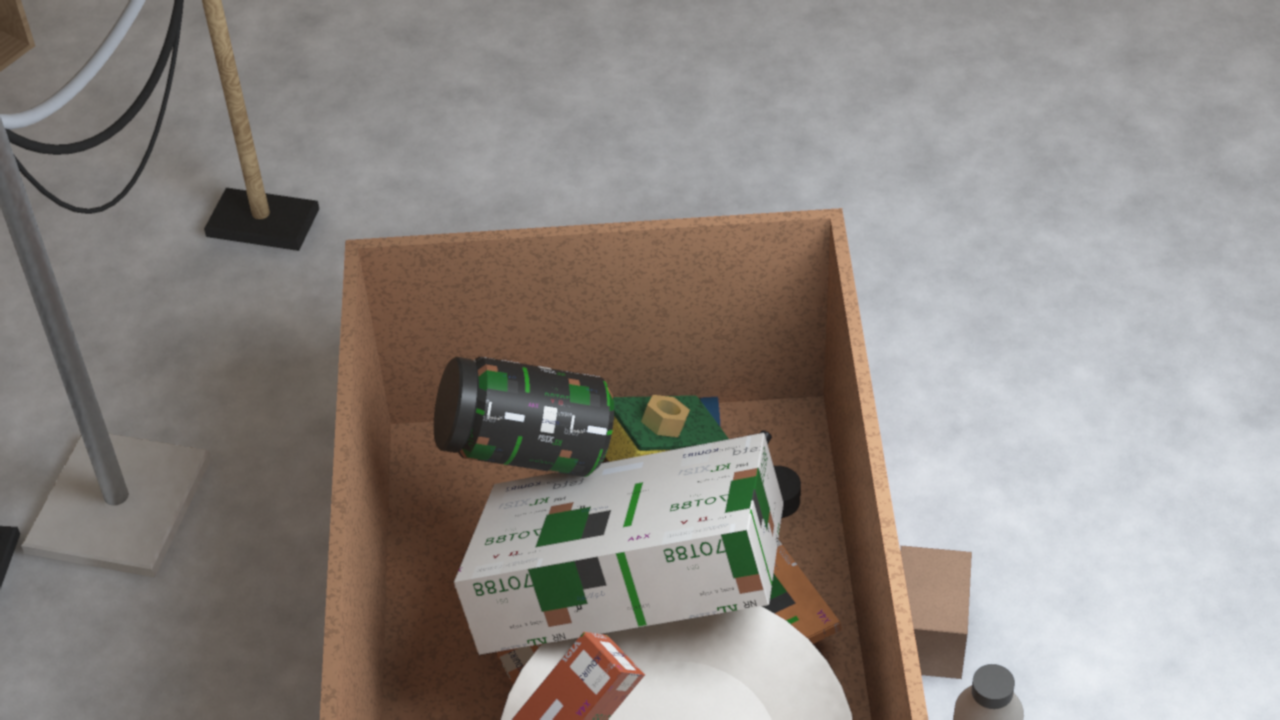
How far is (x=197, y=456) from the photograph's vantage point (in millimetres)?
1852

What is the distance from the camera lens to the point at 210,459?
6.116 feet

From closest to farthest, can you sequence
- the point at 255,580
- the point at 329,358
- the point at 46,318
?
the point at 46,318 → the point at 255,580 → the point at 329,358

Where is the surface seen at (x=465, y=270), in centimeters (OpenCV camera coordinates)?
(-14.2, -7.3, 174.8)

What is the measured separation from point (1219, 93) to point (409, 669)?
1008 mm

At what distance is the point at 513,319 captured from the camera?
179.4 centimetres

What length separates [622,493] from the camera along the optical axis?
162.2 cm

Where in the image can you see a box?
[938,607]

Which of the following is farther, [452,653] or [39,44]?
[39,44]

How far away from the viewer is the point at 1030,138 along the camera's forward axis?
210.5 cm

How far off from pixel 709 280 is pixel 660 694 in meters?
0.369

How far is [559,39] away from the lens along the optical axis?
87.87 inches

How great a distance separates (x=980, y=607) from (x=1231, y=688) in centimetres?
20.3

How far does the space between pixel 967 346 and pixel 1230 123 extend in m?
0.404

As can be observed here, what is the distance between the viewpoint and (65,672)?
5.659 ft

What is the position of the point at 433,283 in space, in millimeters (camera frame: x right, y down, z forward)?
(-168, -62, 1757)

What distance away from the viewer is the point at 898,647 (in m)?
1.460

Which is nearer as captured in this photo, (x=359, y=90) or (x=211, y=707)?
(x=211, y=707)
